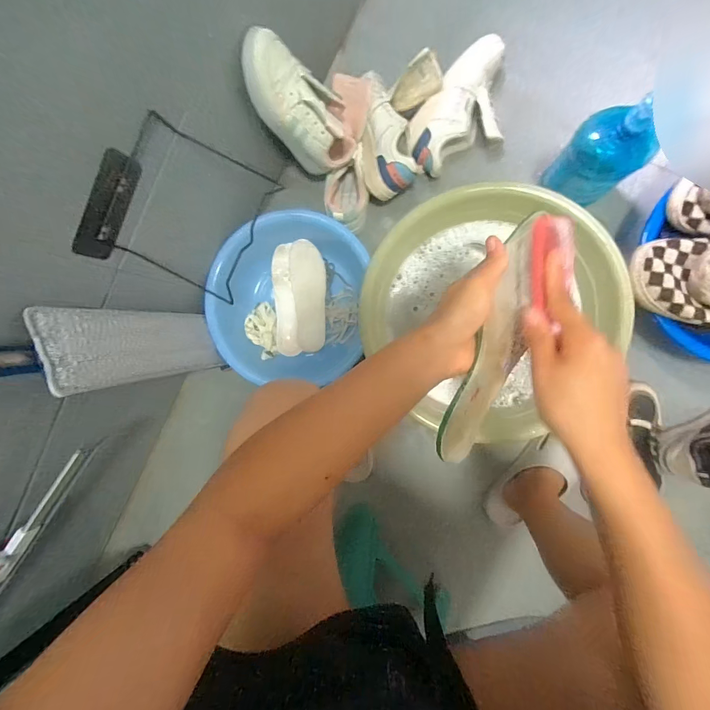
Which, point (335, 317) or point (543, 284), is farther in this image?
point (335, 317)

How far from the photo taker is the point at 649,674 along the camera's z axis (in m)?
0.24

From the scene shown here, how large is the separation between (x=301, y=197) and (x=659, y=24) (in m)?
0.70

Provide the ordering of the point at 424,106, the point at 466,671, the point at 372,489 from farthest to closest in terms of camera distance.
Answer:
the point at 372,489, the point at 424,106, the point at 466,671

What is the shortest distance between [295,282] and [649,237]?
0.62m

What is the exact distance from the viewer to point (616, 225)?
0.67 metres

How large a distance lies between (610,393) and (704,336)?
0.54 metres

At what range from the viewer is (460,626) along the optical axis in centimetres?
69.9

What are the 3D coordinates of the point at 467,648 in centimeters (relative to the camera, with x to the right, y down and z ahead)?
(13.4, 35.1, 42.7)

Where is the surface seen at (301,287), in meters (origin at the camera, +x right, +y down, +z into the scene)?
(-0.110, -0.139, 0.737)

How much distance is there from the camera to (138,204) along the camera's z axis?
0.48 metres

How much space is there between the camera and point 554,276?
29.5cm

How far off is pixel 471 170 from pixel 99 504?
3.274 ft

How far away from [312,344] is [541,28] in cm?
73.6

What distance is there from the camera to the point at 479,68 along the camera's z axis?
625 mm

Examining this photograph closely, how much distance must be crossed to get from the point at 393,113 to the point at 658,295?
522 millimetres

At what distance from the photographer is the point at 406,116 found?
2.157 ft

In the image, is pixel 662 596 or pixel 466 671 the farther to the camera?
pixel 466 671

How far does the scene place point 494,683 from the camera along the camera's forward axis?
0.41 meters

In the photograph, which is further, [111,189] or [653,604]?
[111,189]

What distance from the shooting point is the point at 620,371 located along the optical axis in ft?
0.91

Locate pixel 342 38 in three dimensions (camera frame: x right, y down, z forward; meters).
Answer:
(-0.025, -0.635, 0.718)

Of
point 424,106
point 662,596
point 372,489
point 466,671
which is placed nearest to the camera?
point 662,596
